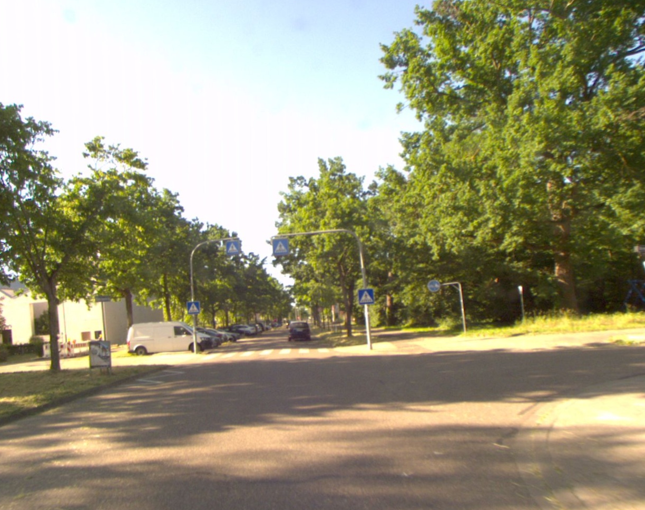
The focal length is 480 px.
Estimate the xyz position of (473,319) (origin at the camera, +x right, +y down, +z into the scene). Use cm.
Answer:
(1017, 457, 3390)

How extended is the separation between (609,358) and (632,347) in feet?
12.9

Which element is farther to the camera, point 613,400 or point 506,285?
point 506,285

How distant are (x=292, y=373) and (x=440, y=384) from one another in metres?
5.19

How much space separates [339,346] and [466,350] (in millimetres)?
9463

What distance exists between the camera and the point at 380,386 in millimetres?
11084

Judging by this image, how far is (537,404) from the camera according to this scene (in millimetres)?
8297

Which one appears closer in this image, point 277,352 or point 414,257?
point 277,352

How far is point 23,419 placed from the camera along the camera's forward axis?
28.6 feet

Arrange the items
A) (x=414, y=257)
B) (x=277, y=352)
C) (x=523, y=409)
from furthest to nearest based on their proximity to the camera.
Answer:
(x=414, y=257), (x=277, y=352), (x=523, y=409)

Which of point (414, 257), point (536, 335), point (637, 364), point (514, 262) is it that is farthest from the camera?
point (414, 257)

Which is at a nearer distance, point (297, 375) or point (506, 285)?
point (297, 375)

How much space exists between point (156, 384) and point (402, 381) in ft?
24.1

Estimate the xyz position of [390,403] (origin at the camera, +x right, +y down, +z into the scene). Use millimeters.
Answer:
(1238, 2787, 8842)

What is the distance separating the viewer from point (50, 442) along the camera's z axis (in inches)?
269

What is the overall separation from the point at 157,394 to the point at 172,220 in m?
21.3

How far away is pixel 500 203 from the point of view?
904 inches

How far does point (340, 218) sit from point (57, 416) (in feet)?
80.6

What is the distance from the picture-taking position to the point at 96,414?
29.8 ft

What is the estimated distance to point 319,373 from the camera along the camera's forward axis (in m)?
14.1

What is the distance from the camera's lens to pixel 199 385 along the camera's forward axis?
12.6m

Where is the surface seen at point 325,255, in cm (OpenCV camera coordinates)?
(6, 8, 2983)

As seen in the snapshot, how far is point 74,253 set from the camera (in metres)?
16.6
